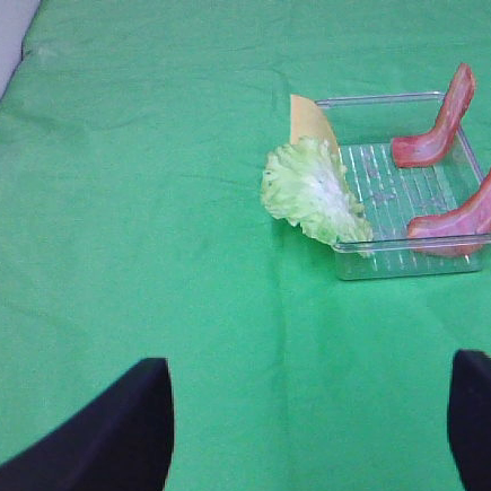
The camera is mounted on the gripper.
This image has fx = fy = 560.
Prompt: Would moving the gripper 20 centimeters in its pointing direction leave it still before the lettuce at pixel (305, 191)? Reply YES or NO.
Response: YES

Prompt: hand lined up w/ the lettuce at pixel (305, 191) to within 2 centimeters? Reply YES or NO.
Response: NO

